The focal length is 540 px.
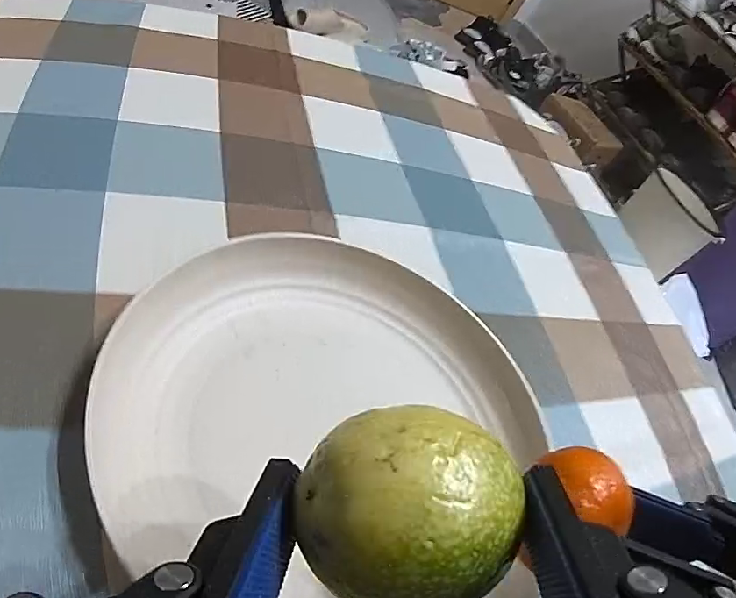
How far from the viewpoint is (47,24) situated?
0.312 metres

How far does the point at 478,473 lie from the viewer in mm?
96

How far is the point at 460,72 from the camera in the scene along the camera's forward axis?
55.40 inches

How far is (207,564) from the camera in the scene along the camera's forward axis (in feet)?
0.261

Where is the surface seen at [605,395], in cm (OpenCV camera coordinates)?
(15.4, 6.2, 32.4)

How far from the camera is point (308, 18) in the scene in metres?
1.420

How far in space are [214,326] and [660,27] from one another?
74.42 inches

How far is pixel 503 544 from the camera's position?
0.309ft

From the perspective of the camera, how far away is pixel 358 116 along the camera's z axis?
39.5 centimetres

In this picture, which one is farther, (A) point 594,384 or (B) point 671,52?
(B) point 671,52

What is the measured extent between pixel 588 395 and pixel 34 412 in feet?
0.989

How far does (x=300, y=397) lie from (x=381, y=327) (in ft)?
0.190

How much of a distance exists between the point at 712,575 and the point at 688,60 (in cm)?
182.4

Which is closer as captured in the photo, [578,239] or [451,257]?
[451,257]

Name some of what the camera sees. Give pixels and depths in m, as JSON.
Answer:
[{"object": "white plate", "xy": [180, 400], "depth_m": 0.200}, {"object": "green guava", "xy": [410, 524], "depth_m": 0.088}]

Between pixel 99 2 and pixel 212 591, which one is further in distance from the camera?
pixel 99 2

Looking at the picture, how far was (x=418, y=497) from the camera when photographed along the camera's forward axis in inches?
3.56

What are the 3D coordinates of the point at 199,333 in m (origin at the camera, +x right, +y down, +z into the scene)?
(-0.071, 0.014, 0.218)
